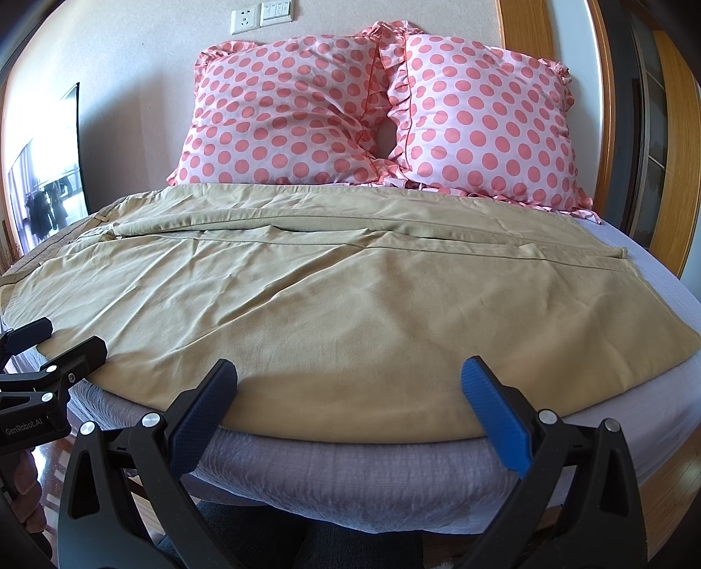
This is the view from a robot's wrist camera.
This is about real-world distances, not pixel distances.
Measured point to point, the point at (442,173) and the point at (526,294) are 302 mm apart.
From the viewpoint of this photo, the point at (228,428) is 88 mm away.
Ranking the point at (526,294) and the point at (565,314) by depth, the farther comes out as the point at (526,294).
The range offset of the point at (442,173) beyond the point at (581,271) is 204 mm.
